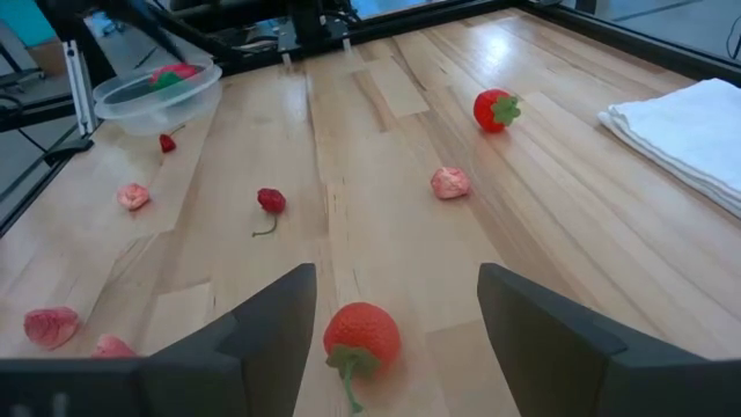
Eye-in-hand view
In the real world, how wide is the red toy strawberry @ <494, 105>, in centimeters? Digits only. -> 4
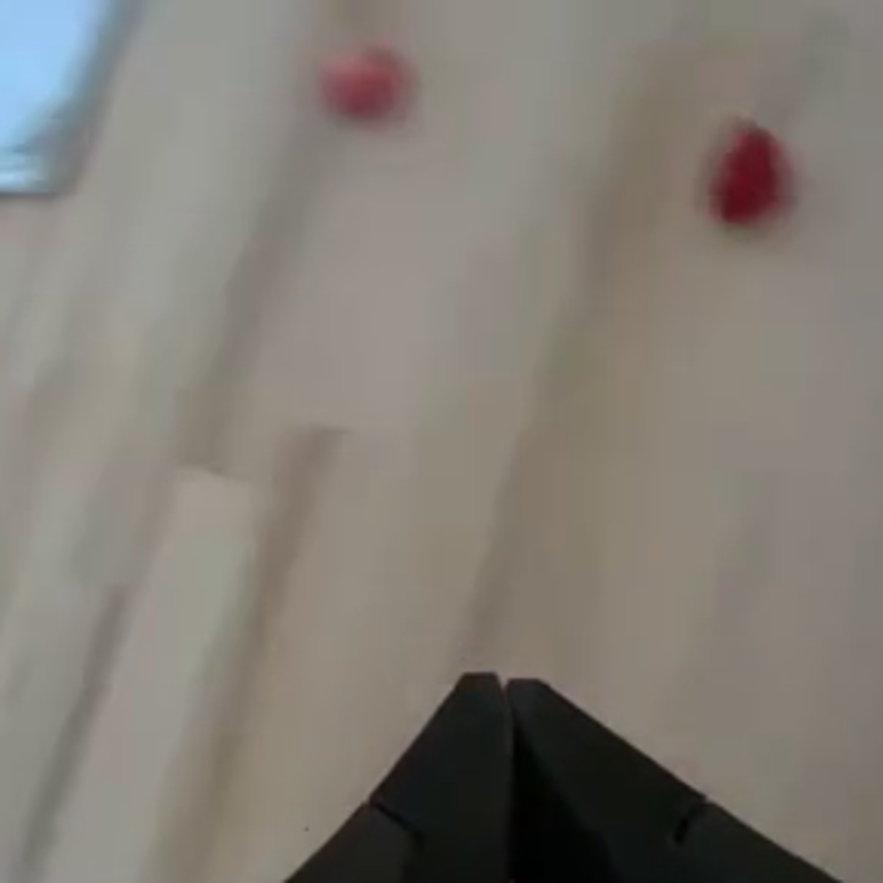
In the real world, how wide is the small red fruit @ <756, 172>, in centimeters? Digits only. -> 2
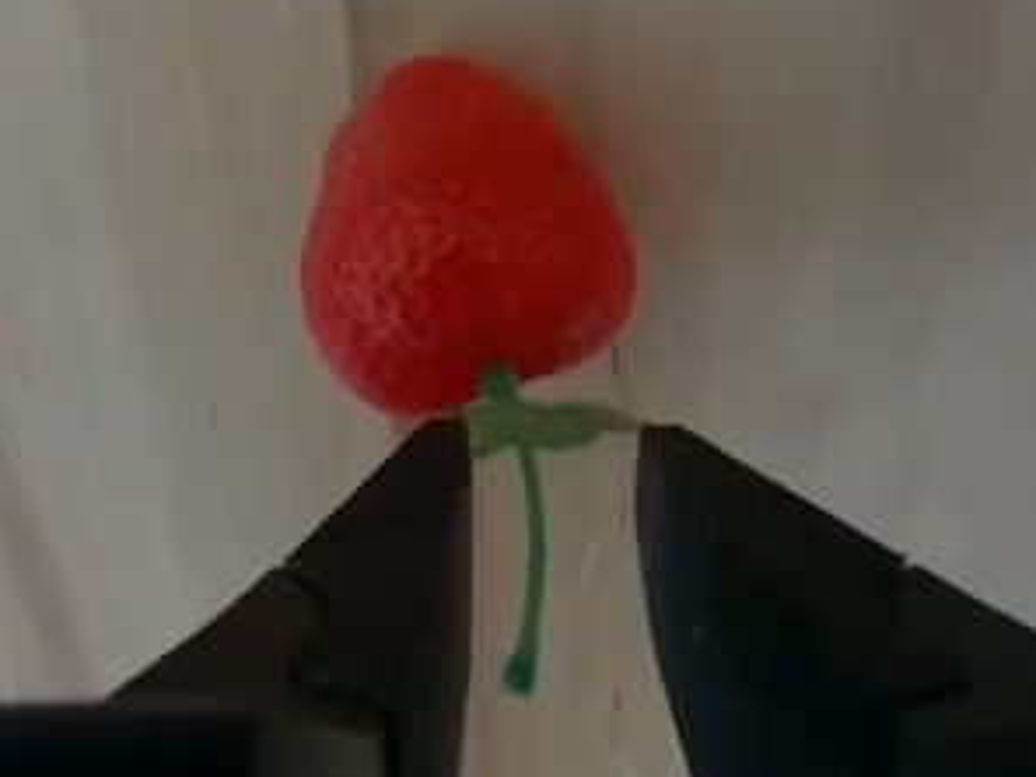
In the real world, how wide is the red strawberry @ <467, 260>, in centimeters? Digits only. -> 4
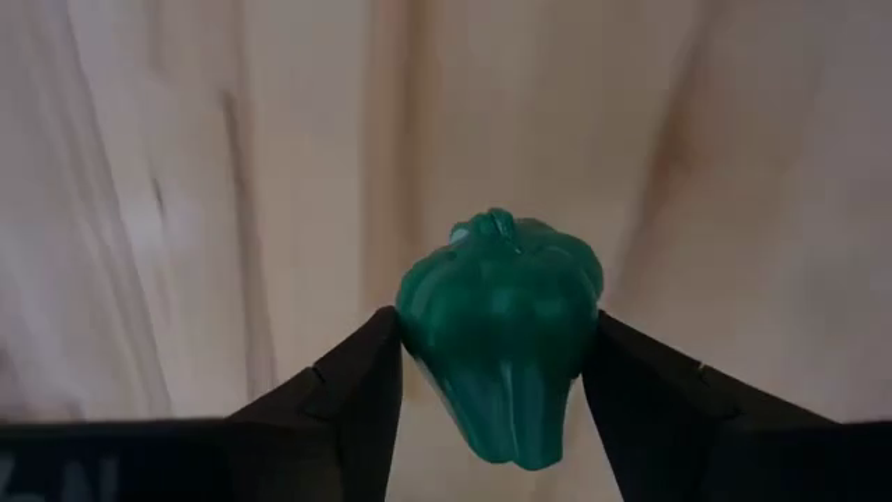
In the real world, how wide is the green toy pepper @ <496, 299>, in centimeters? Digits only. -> 4
